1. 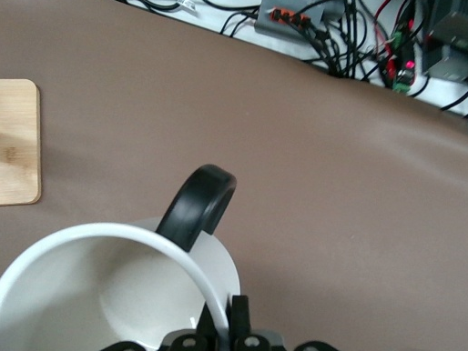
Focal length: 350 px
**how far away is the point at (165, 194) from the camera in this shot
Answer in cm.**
48.0 cm

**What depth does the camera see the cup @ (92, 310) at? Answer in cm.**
18.8 cm

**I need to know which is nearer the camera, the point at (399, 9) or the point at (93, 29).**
The point at (93, 29)

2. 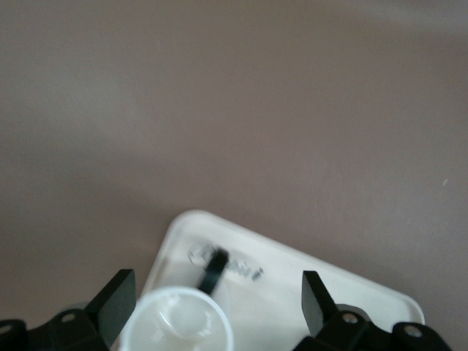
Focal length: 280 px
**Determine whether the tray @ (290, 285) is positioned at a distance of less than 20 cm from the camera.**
No

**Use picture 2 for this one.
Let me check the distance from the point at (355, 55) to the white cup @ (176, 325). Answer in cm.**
37.3 cm

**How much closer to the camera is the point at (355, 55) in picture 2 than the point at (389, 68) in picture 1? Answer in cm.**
24.2 cm

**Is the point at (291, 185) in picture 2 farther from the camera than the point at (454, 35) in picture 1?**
No

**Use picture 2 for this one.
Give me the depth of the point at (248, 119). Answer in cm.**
32.9 cm

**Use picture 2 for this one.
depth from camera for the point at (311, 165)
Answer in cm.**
32.6 cm

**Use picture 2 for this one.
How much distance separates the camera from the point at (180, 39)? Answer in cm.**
33.3 cm

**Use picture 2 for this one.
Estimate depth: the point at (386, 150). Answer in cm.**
32.4 cm

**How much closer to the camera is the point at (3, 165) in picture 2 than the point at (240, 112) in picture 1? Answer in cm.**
18.6 cm

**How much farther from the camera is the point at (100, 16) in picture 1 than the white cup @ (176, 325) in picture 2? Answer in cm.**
19.1 cm

